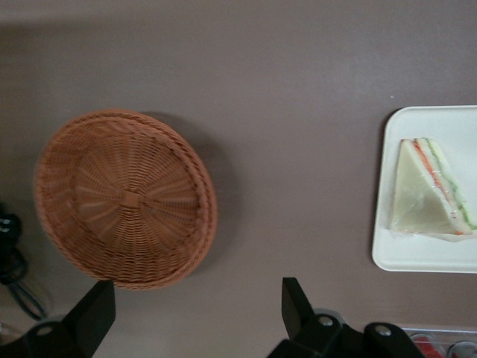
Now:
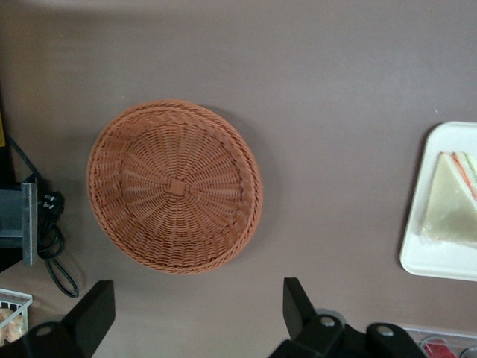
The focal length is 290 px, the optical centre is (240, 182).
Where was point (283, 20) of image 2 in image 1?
[221, 16]
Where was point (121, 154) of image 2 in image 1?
[71, 170]
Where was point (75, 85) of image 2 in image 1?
[18, 102]
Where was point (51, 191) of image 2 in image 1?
[6, 214]
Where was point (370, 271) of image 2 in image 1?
[343, 271]
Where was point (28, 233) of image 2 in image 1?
out of view
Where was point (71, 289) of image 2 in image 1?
[38, 313]
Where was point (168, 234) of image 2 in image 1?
[129, 249]
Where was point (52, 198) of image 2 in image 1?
[7, 221]
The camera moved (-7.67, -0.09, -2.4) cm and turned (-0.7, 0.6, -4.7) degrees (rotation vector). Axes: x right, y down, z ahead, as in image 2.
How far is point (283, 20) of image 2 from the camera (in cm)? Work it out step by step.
Same point in image 1: (221, 16)
Lens distortion: small
Without the rotation = (221, 16) rotated by (0.7, -0.6, 4.7) degrees = (232, 10)
Disparity in x = 232 − 283 = -51 px
Pixels from centre = 232 − 240 = -8 px
Depth = (focal length × move right − pixels from centre × move ahead) ÷ disparity = (290 × (-7.67) − (-8) × (-2.4)) ÷ (-51) = (-2224.3 − 19.2) ÷ (-51) = -2243.5 ÷ (-51) = 44.0 cm
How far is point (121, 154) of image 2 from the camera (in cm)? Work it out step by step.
Same point in image 1: (71, 170)
Lens distortion: small
Without the rotation = (71, 170) rotated by (0.7, -0.6, 4.7) degrees = (68, 152)
Disparity in x = 68 − 121 = -53 px
Pixels from centre = 68 − 240 = -172 px
Depth = (focal length × move right − pixels from centre × move ahead) ÷ disparity = (290 × (-7.67) − (-172) × (-2.4)) ÷ (-53) = (-2224.3 − 412.8) ÷ (-53) = -2637.1 ÷ (-53) = 49.8 cm
